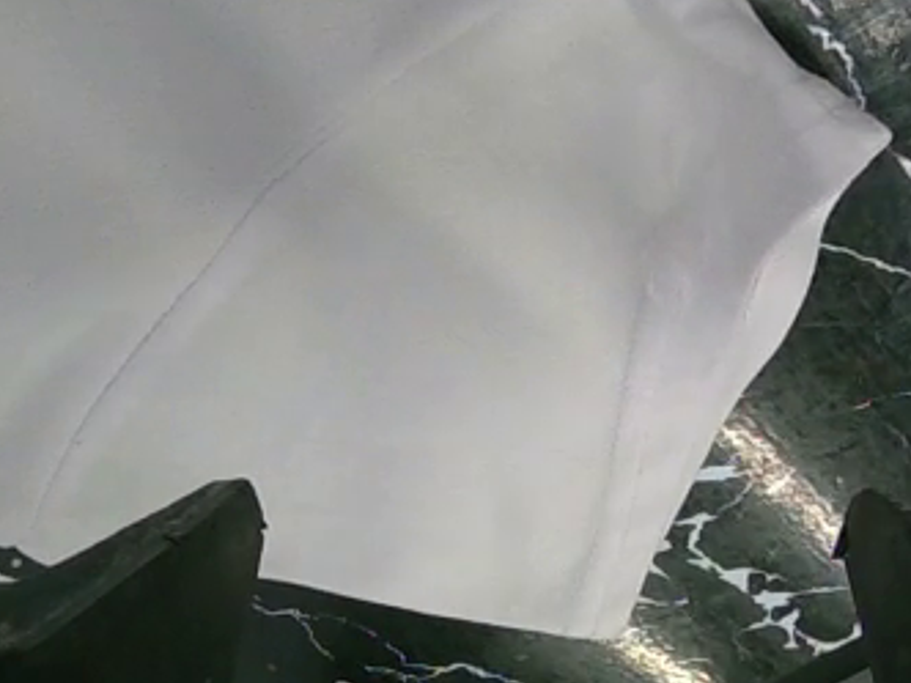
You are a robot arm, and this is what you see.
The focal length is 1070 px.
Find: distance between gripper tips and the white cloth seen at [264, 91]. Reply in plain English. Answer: Straight-line range from the fingertips to the white cloth: 8.3 cm.
